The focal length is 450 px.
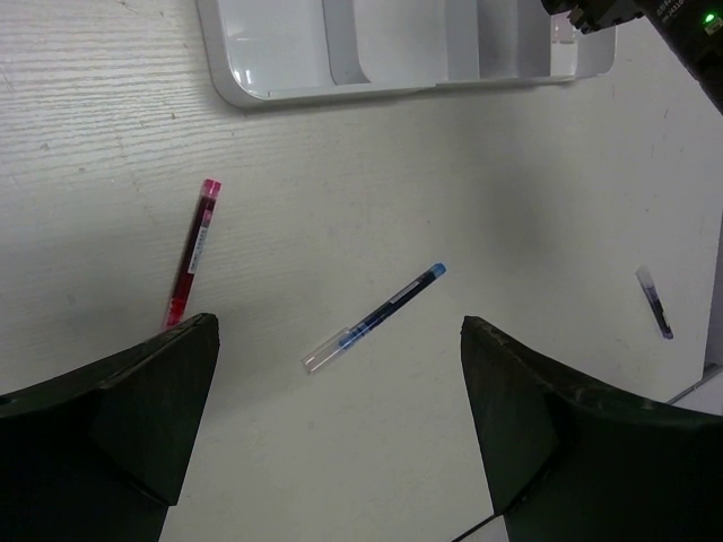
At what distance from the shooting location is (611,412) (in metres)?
0.07

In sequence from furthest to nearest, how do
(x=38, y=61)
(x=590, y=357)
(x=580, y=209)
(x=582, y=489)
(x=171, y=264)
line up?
(x=590, y=357)
(x=580, y=209)
(x=171, y=264)
(x=38, y=61)
(x=582, y=489)

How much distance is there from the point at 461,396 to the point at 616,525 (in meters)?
0.38

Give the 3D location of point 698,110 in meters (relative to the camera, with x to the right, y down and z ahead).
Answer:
(0.420, -0.201, 0.534)

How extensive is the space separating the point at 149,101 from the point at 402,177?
18.2cm

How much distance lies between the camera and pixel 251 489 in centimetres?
33.3

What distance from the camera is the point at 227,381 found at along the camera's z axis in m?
0.31

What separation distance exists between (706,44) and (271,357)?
0.30 m

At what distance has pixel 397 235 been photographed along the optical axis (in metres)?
0.35

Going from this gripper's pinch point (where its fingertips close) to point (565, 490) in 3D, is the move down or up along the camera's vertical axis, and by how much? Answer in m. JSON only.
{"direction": "down", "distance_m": 0.020}

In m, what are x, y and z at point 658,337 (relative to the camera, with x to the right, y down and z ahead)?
(0.414, 0.084, 0.595)

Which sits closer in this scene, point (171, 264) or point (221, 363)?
point (171, 264)

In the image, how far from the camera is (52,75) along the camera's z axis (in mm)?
226

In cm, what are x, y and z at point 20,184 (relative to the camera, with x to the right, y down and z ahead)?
(-17.3, -4.7, 22.9)

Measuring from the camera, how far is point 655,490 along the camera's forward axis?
0.183 ft

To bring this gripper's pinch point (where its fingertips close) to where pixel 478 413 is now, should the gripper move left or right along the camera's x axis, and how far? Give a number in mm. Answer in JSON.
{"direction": "right", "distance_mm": 41}

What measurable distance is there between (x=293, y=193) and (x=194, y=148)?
6.9cm

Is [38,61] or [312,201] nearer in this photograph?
[38,61]

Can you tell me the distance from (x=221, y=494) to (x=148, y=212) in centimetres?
20.8

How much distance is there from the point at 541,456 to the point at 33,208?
0.26 meters

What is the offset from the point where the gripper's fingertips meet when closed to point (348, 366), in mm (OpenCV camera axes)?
(2, 56, 205)

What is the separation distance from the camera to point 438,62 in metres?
0.33

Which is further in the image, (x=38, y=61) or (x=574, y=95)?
(x=574, y=95)

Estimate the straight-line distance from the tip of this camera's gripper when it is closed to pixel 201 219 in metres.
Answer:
0.16

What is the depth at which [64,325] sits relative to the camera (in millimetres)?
251

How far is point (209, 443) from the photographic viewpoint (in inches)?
12.17

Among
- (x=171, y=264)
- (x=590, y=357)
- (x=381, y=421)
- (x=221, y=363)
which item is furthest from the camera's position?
(x=590, y=357)
